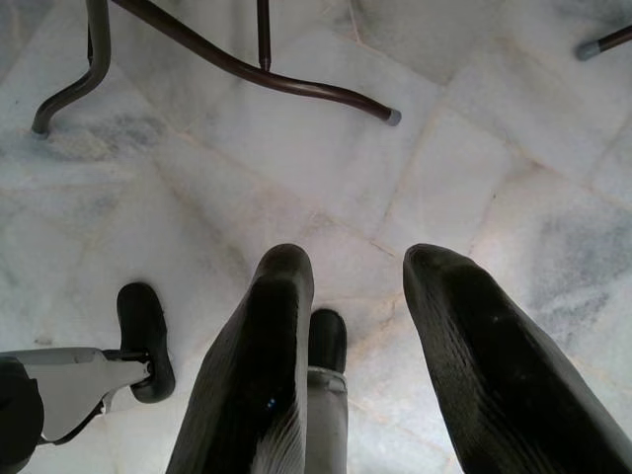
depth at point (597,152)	66.8 centimetres
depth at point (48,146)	72.2 centimetres
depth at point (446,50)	70.3 centimetres
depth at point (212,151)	69.9 centimetres
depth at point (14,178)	72.0 centimetres
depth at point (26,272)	69.9 centimetres
